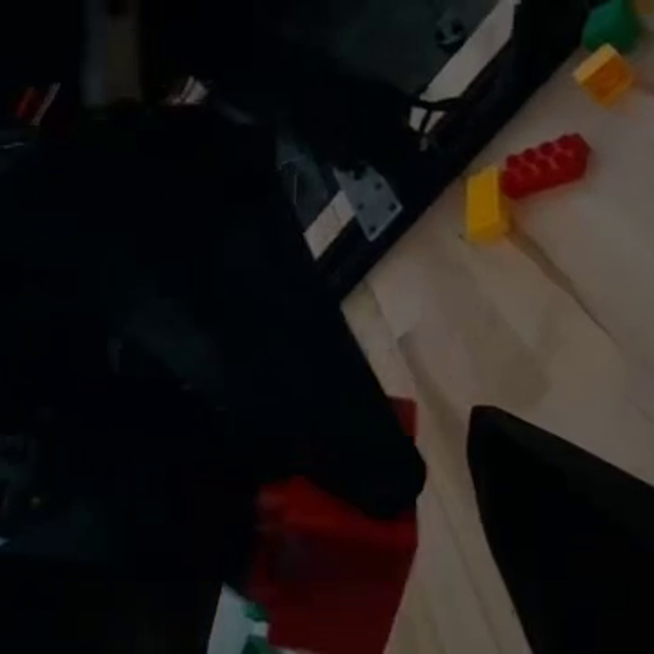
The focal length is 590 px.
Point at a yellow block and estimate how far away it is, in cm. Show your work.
Location: (604, 73)
Opposite edges: (588, 56), (621, 93)
Apparent span = √((621 − 588)² + (93 − 56)²) = 50 px
True span ≈ 3.9 cm
Depth = focal length × true span ÷ apparent span = 590 × 3.9 ÷ 50 = 46.0 cm
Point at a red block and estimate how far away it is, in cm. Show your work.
Location: (333, 562)
Opposite edges: (257, 557), (406, 580)
Apparent span = √((406 − 257)² + (580 − 557)²) = 151 px
True span ≈ 2.3 cm
Depth = focal length × true span ÷ apparent span = 590 × 2.3 ÷ 151 = 9.0 cm
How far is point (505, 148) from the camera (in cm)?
54.8
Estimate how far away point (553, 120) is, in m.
0.514
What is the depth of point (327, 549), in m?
0.087
